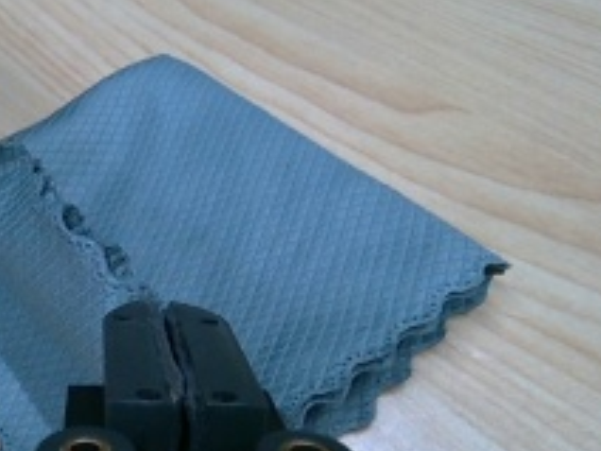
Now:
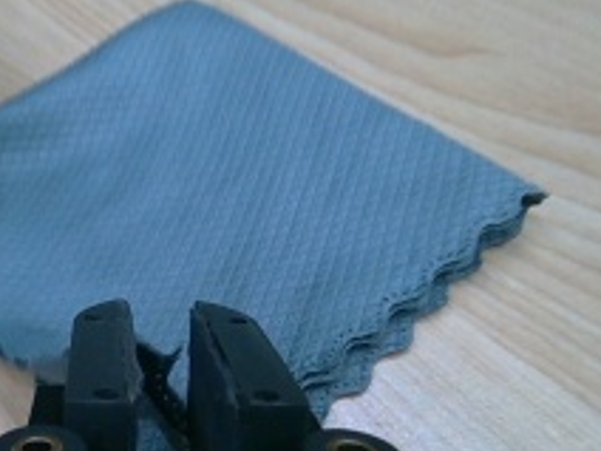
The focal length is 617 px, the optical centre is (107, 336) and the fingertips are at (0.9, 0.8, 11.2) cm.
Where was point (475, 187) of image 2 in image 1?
[439, 254]
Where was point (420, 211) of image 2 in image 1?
[386, 275]
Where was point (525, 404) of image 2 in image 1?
out of view
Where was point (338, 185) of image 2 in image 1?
[305, 246]
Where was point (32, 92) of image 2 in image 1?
[10, 142]
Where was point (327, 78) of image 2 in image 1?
[296, 138]
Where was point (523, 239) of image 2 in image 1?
[487, 307]
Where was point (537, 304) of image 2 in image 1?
[500, 377]
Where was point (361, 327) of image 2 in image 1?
[323, 385]
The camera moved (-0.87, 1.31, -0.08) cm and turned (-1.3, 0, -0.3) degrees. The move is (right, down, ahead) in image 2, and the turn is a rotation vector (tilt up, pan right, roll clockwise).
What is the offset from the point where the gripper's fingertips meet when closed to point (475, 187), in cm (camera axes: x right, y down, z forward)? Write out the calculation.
Match in image 1: (439, 254)
Lens distortion: small
Corrected for the turn = (439, 254) rotated by (1.3, 0, 0.3) degrees = (441, 241)
Parallax in y = 241 - 187 = 54 px
Pixels from centre = 241 - 336 = -95 px
Depth = (focal length * move down - pixels from centre * move ahead) / parallax = (617 * 1.31 - (-95) * (-0.08)) / 54 = (808.27 - 7.6) / 54 = 800.67 / 54 = 14.8 cm
Right of the camera = (x - centre x) * depth / focal length = (475 - 107) * 14.8 / 617 = 8.8 cm
Down from the camera = (y - centre y) * depth / focal length = (187 - 336) * 14.8 / 617 = -3.6 cm
Offset = (right, down, depth) - fingertips = (8.8, -3.6, 14.8) - (0.9, 0.8, 11.2) = (7.9, -4.4, 3.6) cm
If I closed now, would that point be between the fingertips? no
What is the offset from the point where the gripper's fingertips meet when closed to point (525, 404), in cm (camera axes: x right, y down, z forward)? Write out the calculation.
Match in image 1: out of view, so can't triangulate
Depth by eye ≈ 12.2 cm
Right of the camera = (x - centre x) * depth / focal length = (525 - 107) * 12.2 / 617 = 8.3 cm
Down from the camera = (y - centre y) * depth / focal length = (404 - 336) * 12.2 / 617 = 1.3 cm
Offset = (right, down, depth) - fingertips = (8.3, 1.3, 12.2) - (0.9, 0.8, 11.2) = (7.4, 0.5, 1.0) cm
If I closed now, would that point be between the fingertips? no
